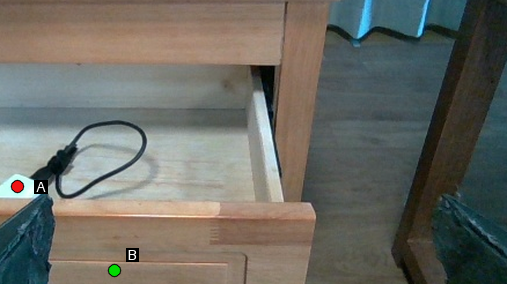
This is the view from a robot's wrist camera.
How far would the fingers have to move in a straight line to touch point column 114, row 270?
~21.9cm.
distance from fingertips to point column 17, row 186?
~36.3cm.
